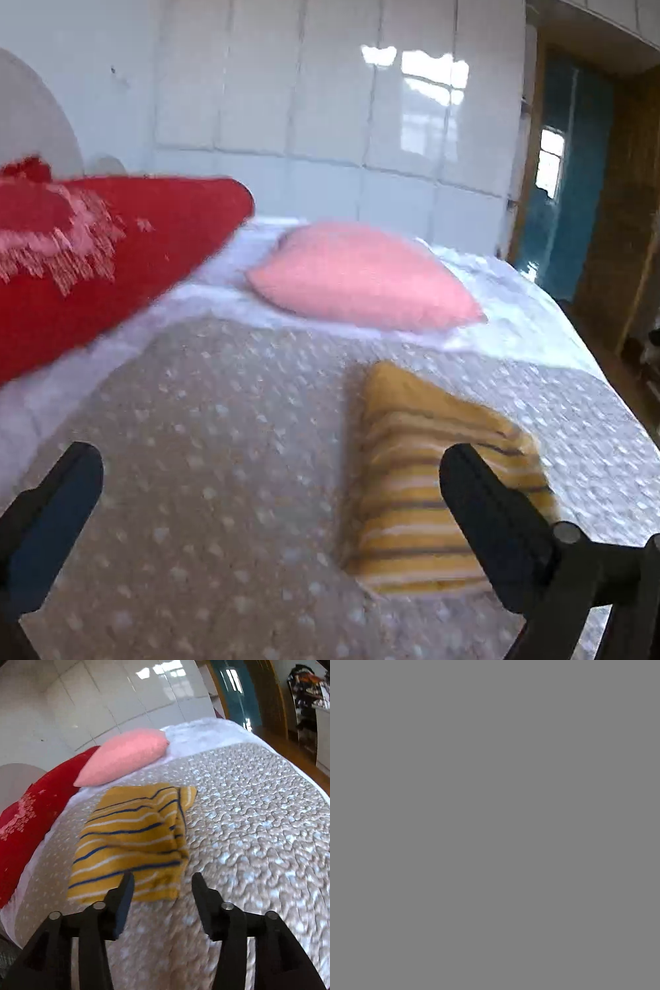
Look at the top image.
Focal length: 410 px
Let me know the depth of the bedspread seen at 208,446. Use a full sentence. In camera coordinates, the bedspread seen at 208,446 has a depth of 16.2 inches.
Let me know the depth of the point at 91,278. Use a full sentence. In camera coordinates, the point at 91,278 has a depth of 19.5 inches.
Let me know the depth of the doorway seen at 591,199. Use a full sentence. In camera coordinates, the doorway seen at 591,199 has a depth of 110.2 inches.
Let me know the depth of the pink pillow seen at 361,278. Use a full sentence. In camera coordinates, the pink pillow seen at 361,278 has a depth of 26.9 inches.
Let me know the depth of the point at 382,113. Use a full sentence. In camera coordinates, the point at 382,113 has a depth of 77.9 inches.
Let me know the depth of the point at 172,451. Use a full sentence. In camera coordinates, the point at 172,451 has a depth of 15.4 inches.
